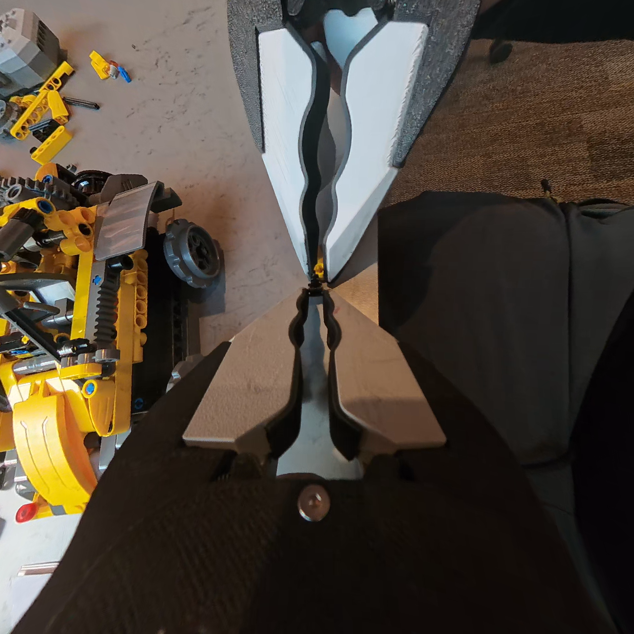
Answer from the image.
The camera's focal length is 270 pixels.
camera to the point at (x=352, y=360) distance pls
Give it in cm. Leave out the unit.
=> 8.7
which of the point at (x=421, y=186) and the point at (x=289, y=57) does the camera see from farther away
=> point at (x=421, y=186)
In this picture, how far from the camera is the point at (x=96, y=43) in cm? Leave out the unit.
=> 26.7
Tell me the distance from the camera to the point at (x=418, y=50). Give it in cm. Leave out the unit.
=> 8.9
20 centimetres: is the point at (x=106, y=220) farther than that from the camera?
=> no
